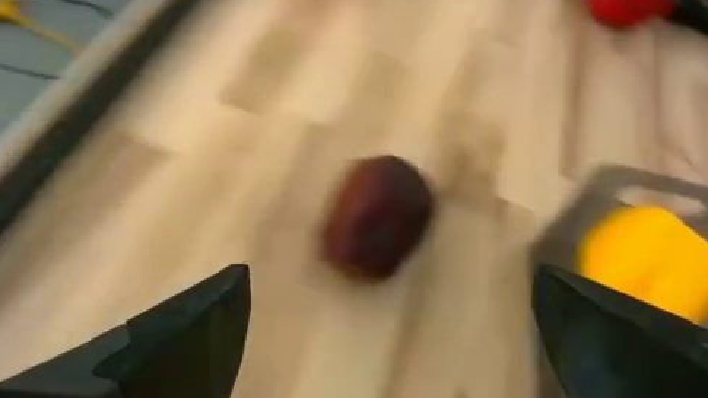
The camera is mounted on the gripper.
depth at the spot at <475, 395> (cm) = 28
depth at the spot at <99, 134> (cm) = 31
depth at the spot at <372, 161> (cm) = 28
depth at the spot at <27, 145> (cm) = 28
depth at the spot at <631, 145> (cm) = 42
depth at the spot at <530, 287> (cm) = 32
